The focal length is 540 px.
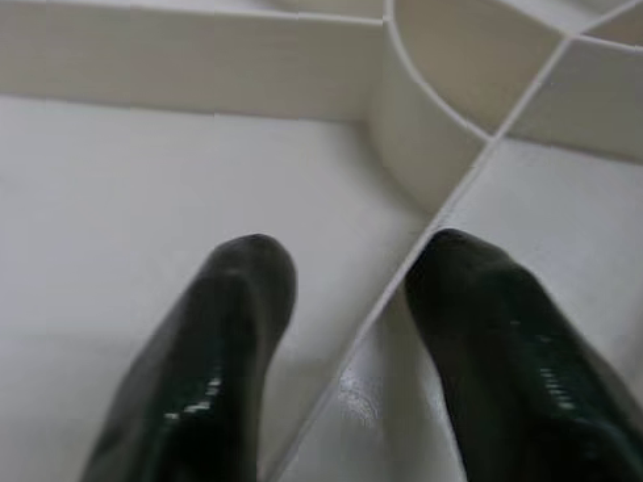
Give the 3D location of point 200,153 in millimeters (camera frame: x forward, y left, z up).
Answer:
(146, 34, 25)

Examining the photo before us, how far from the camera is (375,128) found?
0.437 ft

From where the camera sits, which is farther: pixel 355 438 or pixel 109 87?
pixel 109 87

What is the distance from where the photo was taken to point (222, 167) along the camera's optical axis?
145mm

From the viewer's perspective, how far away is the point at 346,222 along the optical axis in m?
0.13

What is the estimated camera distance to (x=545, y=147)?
0.425 ft

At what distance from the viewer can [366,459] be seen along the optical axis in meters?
0.10

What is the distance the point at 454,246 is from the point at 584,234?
55 millimetres

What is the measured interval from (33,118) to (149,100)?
0.124 ft

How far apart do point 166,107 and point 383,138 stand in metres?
0.06

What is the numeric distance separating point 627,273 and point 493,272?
0.07 m

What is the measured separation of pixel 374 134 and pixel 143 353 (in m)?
0.09

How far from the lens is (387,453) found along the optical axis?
0.10m

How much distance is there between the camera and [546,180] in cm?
12.5

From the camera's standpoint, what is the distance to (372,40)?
120mm

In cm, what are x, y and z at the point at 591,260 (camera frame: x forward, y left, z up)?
(12.2, -6.1, -0.4)

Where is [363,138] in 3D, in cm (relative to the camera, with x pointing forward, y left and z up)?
(13.8, -1.1, 2.7)

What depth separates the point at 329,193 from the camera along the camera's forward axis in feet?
0.46

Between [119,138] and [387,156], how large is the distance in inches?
3.00
